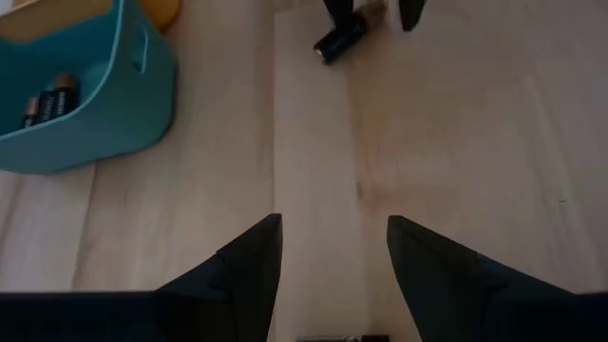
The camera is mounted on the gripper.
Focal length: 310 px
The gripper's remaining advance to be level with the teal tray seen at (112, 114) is 2.9 inches.
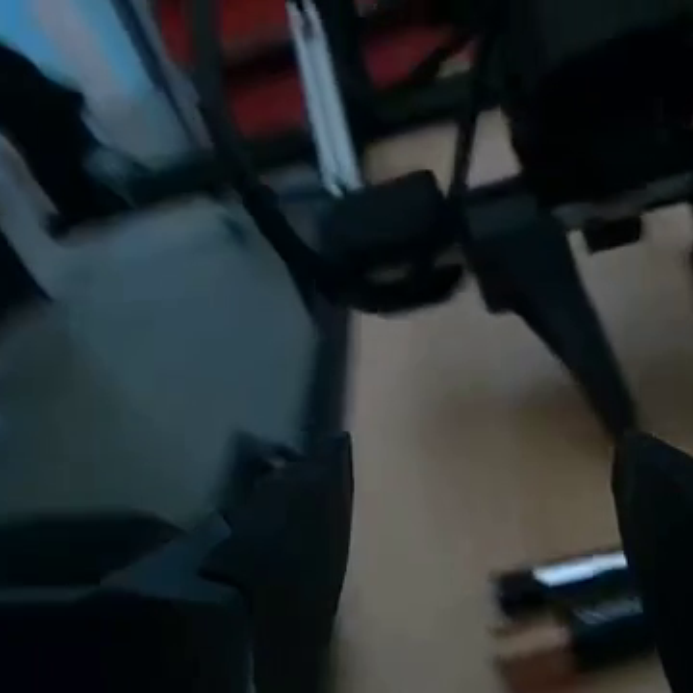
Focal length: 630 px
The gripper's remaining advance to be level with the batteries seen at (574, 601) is 0.8 inches.
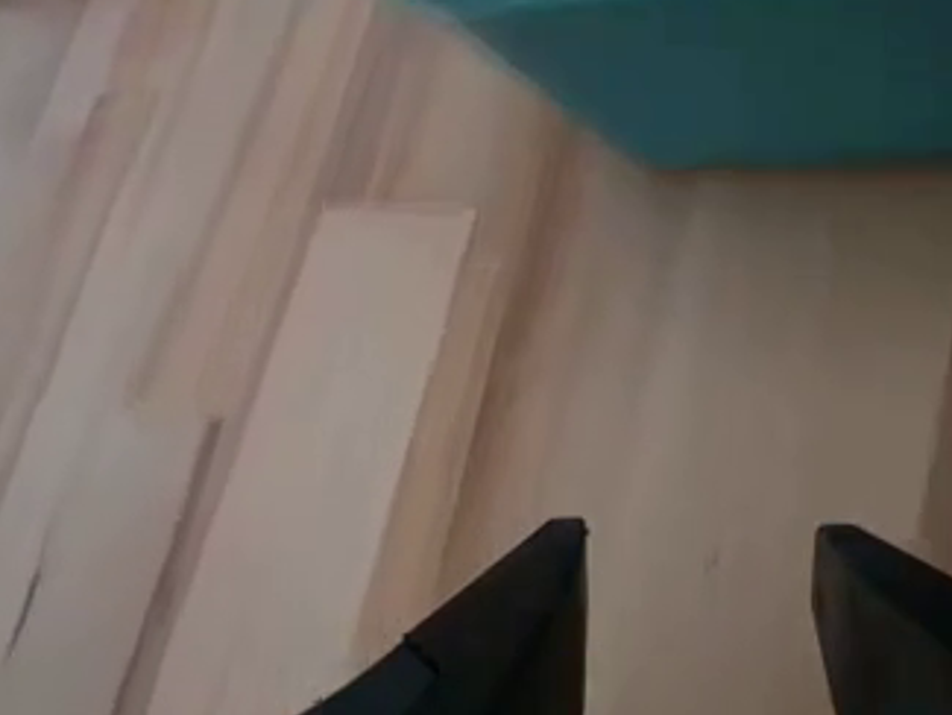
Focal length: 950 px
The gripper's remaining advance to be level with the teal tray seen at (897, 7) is 0.7 inches.
